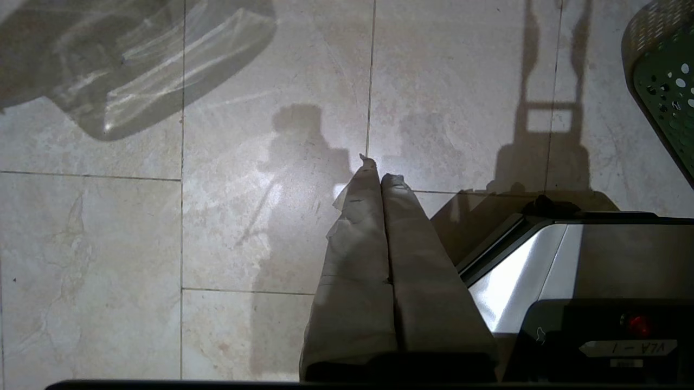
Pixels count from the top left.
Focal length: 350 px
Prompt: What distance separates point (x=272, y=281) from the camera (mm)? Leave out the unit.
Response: 659

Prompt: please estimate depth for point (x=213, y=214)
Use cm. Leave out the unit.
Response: 64.8

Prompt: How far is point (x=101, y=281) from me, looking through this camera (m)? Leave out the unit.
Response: 0.658

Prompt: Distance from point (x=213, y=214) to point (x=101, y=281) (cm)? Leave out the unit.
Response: 25.2

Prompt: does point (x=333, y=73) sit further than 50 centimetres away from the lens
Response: Yes

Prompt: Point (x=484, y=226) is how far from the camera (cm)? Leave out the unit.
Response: 65.5

